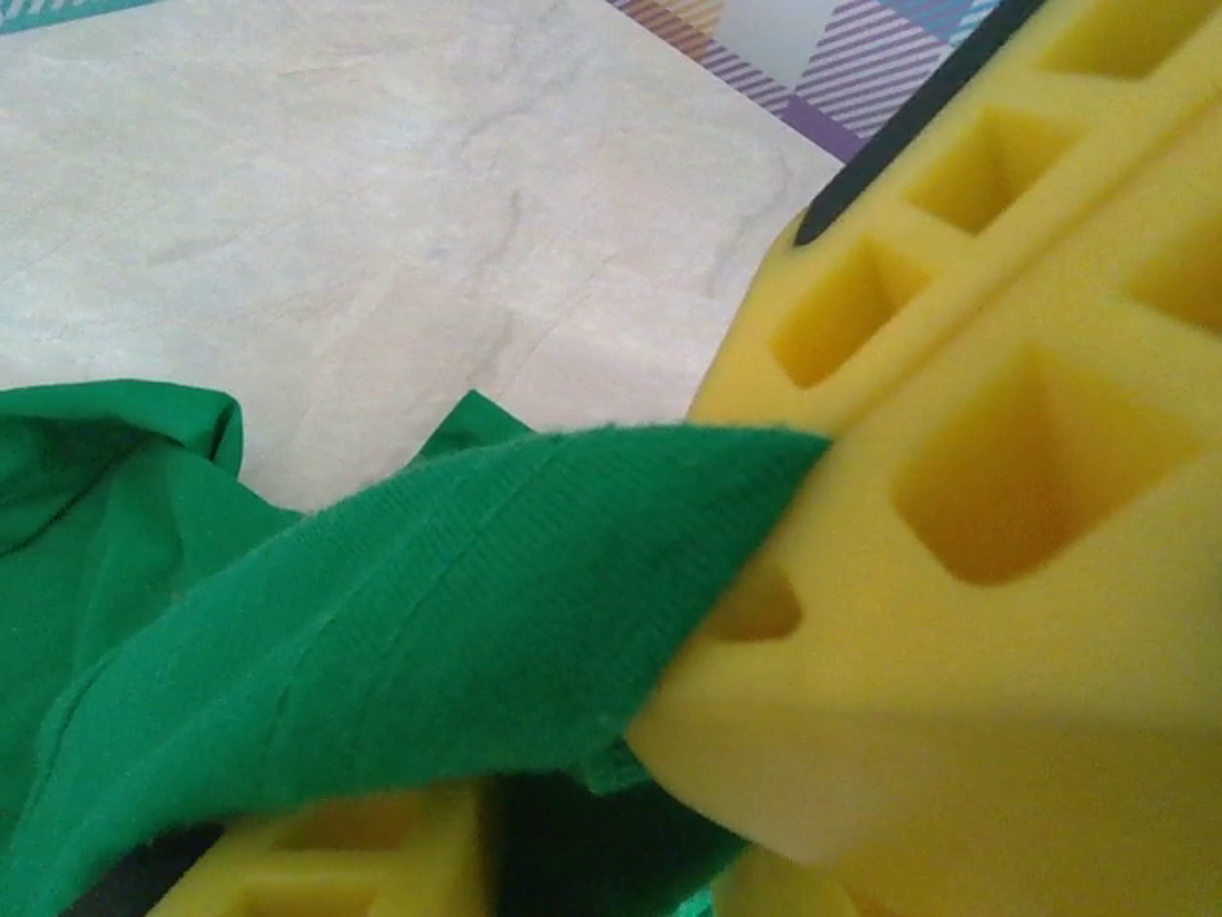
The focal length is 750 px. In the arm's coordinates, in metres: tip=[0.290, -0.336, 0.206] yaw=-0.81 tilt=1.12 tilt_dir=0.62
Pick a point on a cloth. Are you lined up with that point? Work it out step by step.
Cloth: pixel (541, 583)
Where the gripper would land if it went straight down: (606, 745)
Error right in the image ≈ -0.017 m
Error up in the image ≈ -0.005 m, ignoring height (the point only appears above the landing spot because of the viewpoint)
Image right, in the arm's axes = (cos(yaw), sin(yaw)) = (cos(-0.81), sin(-0.81)) = (0.689, -0.724)
Image up, in the arm's axes = (-sin(yaw), cos(yaw)) = (0.724, 0.689)
Move = error right × image right + error up × image up = -0.017 × (0.689, -0.724) + (-0.005) × (0.724, 0.689) = (-0.015, 0.009) m
Goal = tip + move = (0.290, -0.336) + (-0.015, 0.009) = (0.275, -0.327) m
Distance to move = √((-0.015)² + 0.009²) = 0.017 m
Lined up (within 0.02 m)? 0.017 < 0.02, so yes
